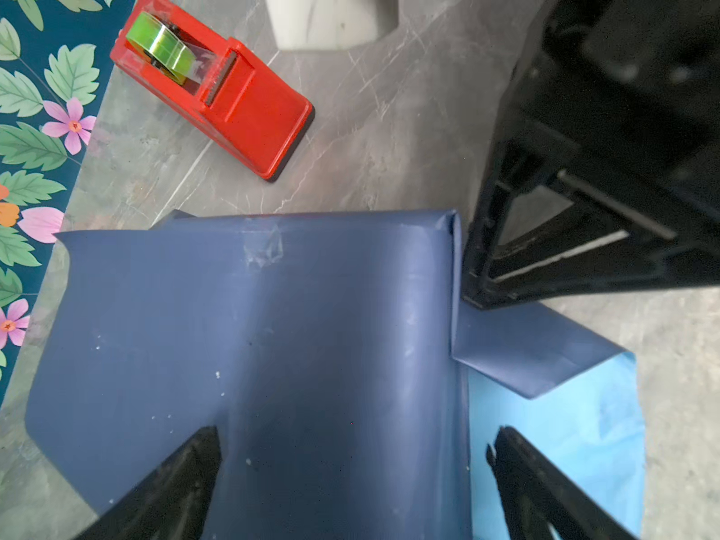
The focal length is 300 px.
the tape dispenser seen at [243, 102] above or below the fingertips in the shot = above
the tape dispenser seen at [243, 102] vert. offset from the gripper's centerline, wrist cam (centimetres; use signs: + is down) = -9
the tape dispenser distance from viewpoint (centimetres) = 18
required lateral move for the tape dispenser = left
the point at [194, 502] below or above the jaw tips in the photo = below
